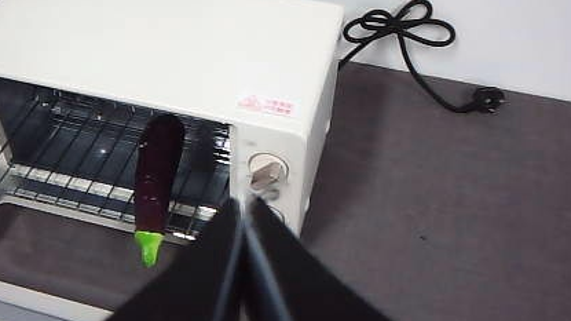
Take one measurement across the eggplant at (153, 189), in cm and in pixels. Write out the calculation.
Physical size ≈ 3.6 cm
Edge pixels: (135, 187), (171, 192)
Size in the image = sqrt((171 - 135)^2 + (192 - 187)^2) = 36 px
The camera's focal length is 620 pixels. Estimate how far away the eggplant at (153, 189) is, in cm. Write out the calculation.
Depth = focal length * physical size / size in the image = 620 * 3.6 / 36 = 62.0 cm
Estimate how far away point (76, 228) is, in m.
0.69
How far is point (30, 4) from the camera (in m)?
0.67
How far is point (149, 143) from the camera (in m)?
0.63
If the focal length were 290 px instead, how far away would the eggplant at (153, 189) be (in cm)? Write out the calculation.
Depth = focal length * physical size / size in the image = 290 * 3.6 / 36 = 29.0 cm
